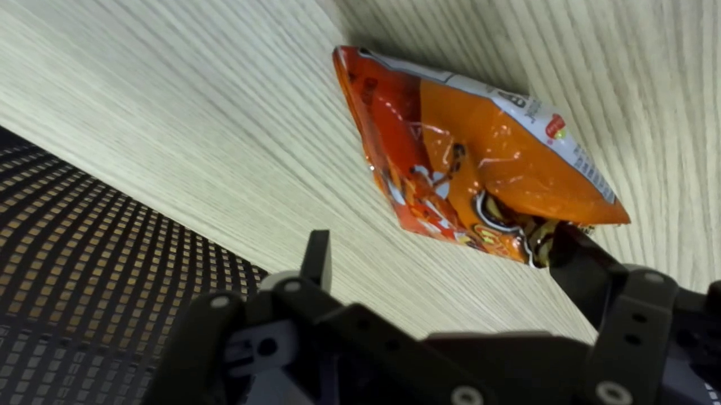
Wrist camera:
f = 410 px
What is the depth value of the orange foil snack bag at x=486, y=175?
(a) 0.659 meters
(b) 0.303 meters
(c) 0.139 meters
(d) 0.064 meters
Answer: c
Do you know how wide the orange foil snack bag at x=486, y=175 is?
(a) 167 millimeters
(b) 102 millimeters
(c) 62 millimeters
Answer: c
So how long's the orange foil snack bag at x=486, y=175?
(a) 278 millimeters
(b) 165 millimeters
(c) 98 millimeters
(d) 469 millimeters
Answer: c
